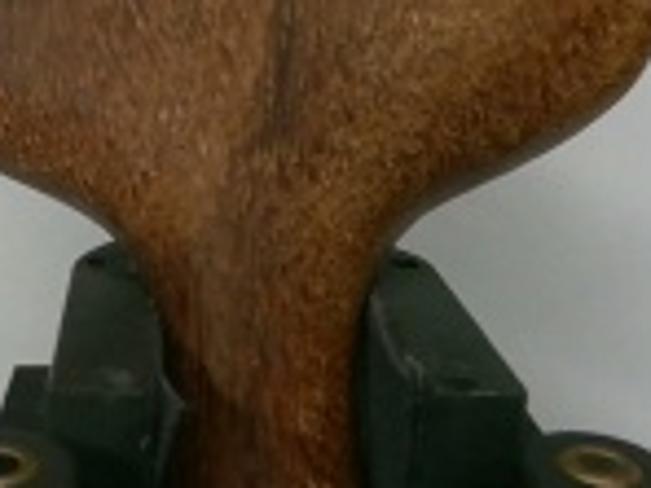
Order point (314, 173) and point (28, 204) by distance to the camera: which is closest?
Answer: point (314, 173)
Can you tell how much farther the camera is from point (574, 384) than from point (354, 402)?
Answer: approximately 0.098 meters
is point (279, 134) nearer to camera compared to point (59, 292)
Answer yes or no.
Answer: yes
What's the distance from my viewpoint to point (626, 19)?
Answer: approximately 0.082 meters
